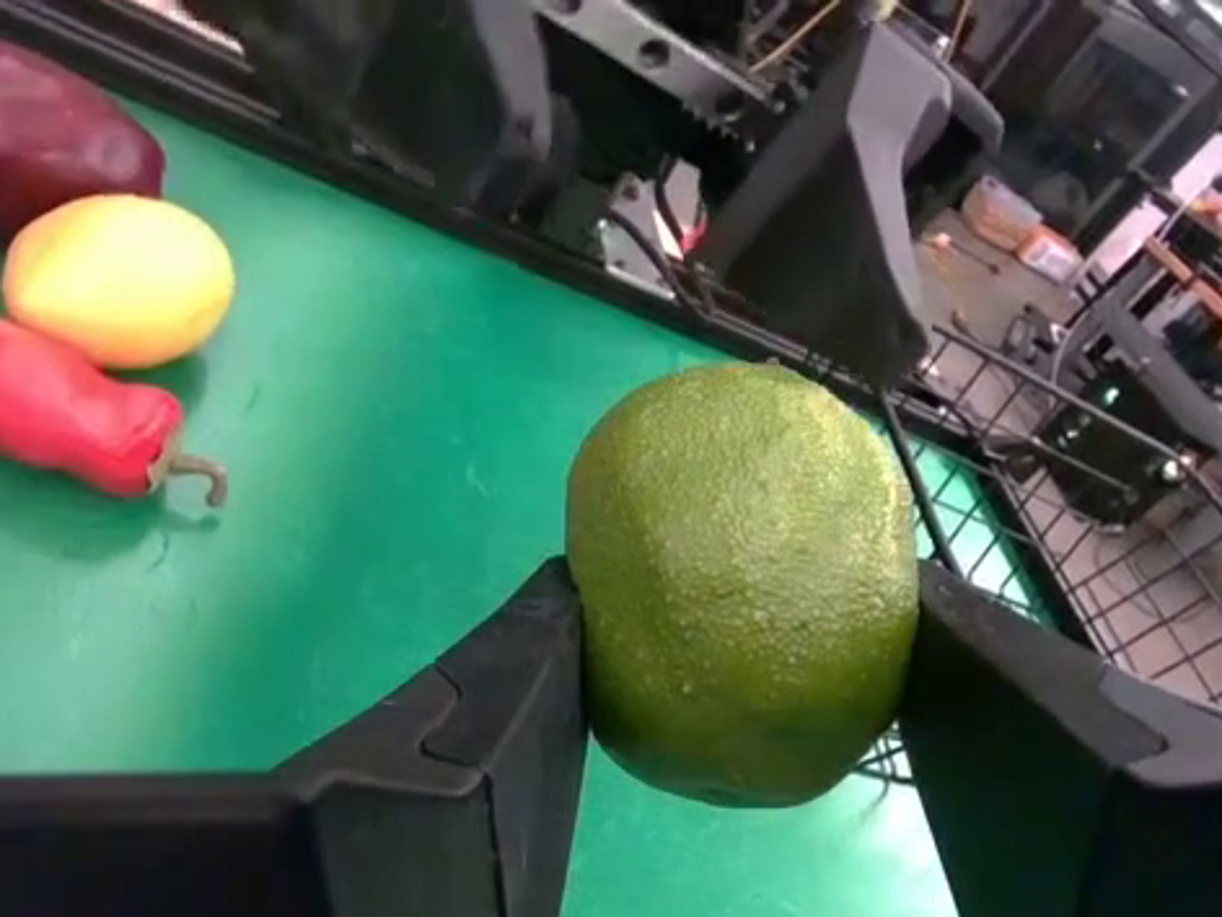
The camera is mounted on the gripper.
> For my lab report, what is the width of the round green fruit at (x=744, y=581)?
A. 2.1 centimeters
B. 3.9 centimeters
B
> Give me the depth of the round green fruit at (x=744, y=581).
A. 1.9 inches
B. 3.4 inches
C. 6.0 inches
B
